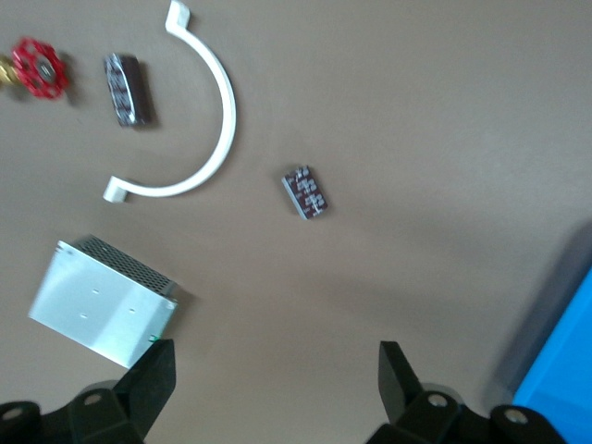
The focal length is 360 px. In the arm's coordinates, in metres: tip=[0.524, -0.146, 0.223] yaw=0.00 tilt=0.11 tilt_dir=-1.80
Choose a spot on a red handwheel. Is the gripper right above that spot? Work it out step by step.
Red handwheel: at (40, 69)
Where the gripper would land: (294, 242)
Gap right in the picture ~ -0.223 m
Gap up in the picture ~ 0.172 m
Picture right, in the arm's axes = (cos(yaw), sin(yaw)) = (cos(0.00), sin(0.00)) = (1.000, 0.000)
Picture up, in the arm's axes = (-sin(yaw), cos(yaw)) = (0.000, 1.000)
Move = gap right * picture right + gap up * picture up = -0.223 * (1.000, 0.000) + 0.172 * (0.000, 1.000) = (-0.223, 0.172) m
Target = tip + move = (0.524, -0.146) + (-0.223, 0.172) = (0.301, 0.026) m
Length of the move = sqrt((-0.223)**2 + 0.172**2) = 0.282 m
Lined up (within 0.02 m)? 0.282 >= 0.02, so no
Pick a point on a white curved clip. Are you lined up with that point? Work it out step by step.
White curved clip: at (117, 189)
Where the gripper would land: (294, 242)
Gap right in the picture ~ -0.175 m
Gap up in the picture ~ 0.062 m
Picture right, in the arm's axes = (cos(yaw), sin(yaw)) = (cos(0.00), sin(0.00)) = (1.000, 0.000)
Picture up, in the arm's axes = (-sin(yaw), cos(yaw)) = (0.000, 1.000)
Move = gap right * picture right + gap up * picture up = -0.175 * (1.000, 0.000) + 0.062 * (0.000, 1.000) = (-0.175, 0.062) m
Target = tip + move = (0.524, -0.146) + (-0.175, 0.062) = (0.349, -0.084) m
Length of the move = sqrt((-0.175)**2 + 0.062**2) = 0.186 m
Lined up (within 0.02 m)? 0.186 >= 0.02, so no
